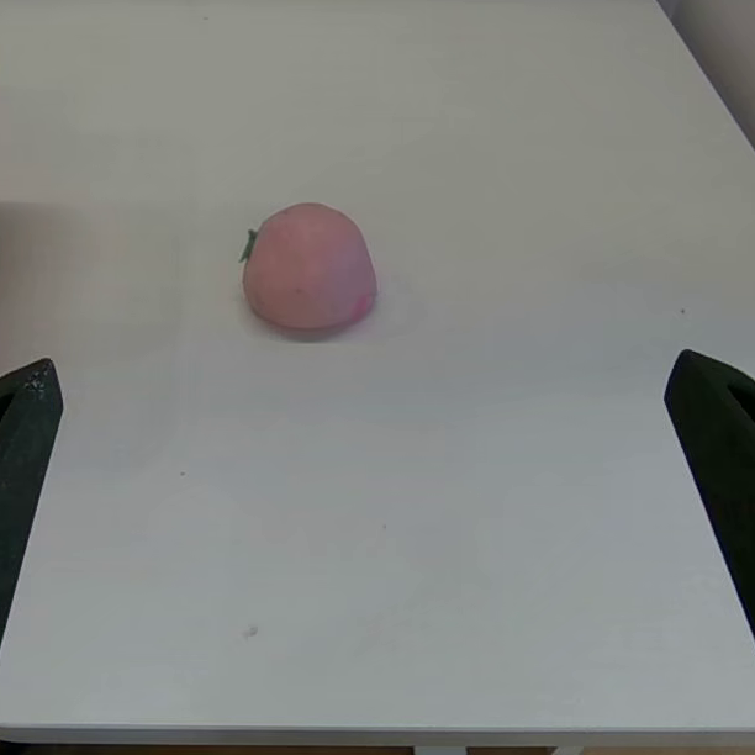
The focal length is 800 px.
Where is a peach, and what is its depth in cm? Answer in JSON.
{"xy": [309, 269], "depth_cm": 38.7}
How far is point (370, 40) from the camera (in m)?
0.618
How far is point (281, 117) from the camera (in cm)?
54.6
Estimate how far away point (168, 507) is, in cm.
34.6
